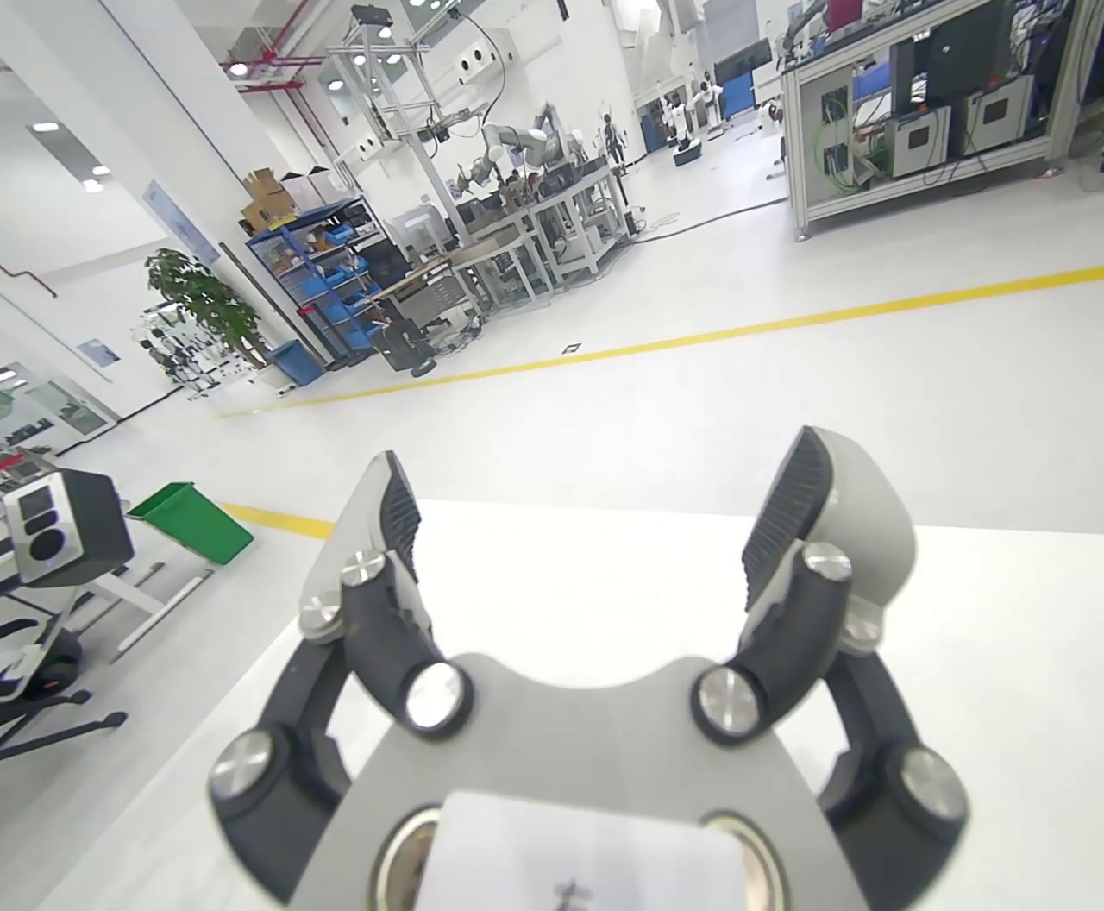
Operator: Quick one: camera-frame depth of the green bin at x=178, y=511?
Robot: approx. 197.7 centimetres
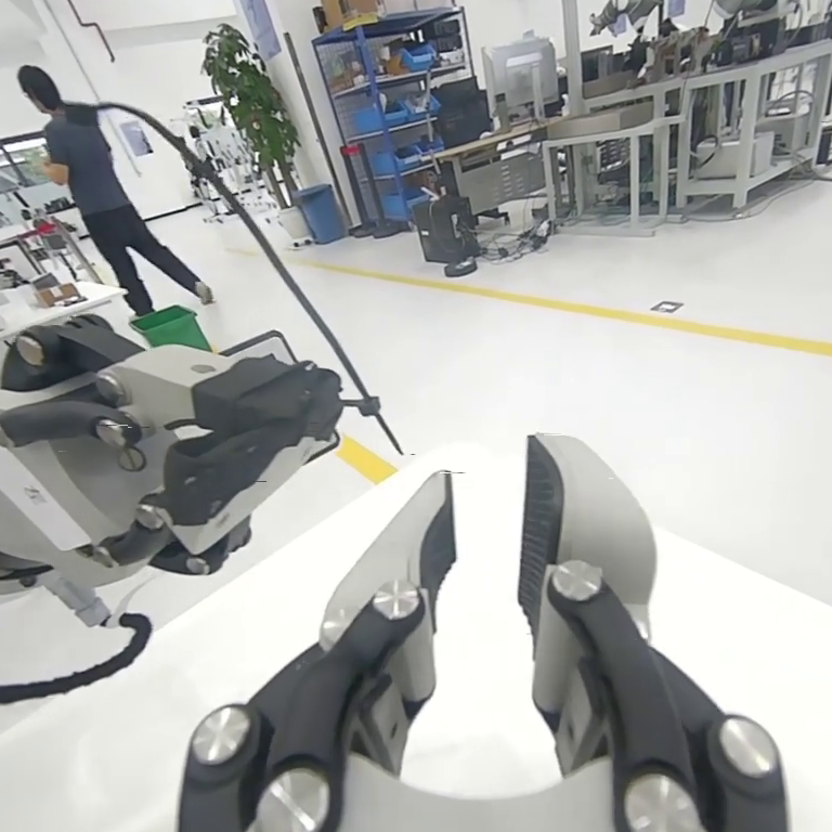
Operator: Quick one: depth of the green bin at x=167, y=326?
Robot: approx. 218.3 centimetres
